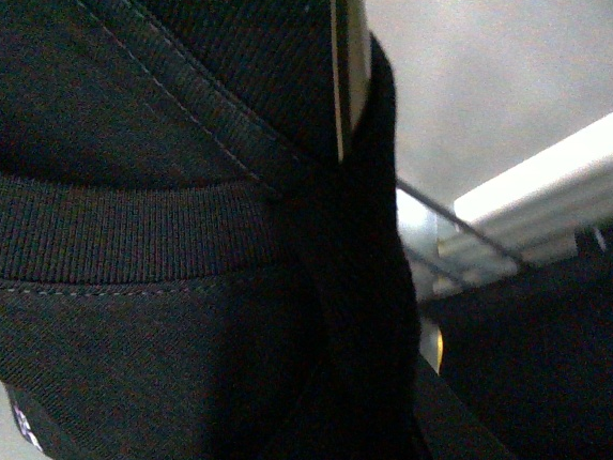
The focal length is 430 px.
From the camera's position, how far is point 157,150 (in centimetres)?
8.9

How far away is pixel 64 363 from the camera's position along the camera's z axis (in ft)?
0.30

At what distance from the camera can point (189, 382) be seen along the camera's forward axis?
0.302 feet

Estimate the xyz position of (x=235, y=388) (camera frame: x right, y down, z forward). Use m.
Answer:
(-0.015, 0.034, 0.092)

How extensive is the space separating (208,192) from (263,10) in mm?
36

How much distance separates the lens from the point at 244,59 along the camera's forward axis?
0.07 m

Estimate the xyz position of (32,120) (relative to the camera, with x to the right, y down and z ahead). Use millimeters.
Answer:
(-59, -24, 92)

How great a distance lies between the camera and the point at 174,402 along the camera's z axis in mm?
93

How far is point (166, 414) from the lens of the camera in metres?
0.09

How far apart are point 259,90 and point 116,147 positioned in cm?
3.8

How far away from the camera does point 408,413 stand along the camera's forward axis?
0.218 feet

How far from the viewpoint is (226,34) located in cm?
6.9

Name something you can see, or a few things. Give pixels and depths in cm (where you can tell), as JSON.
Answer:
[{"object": "bronze-coloured metal hanger hook", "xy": [347, 66]}, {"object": "clothes", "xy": [137, 239], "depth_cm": 8.9}]

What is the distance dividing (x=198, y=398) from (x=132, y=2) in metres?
0.08

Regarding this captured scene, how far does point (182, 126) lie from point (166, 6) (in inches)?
0.84

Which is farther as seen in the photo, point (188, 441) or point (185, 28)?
point (188, 441)
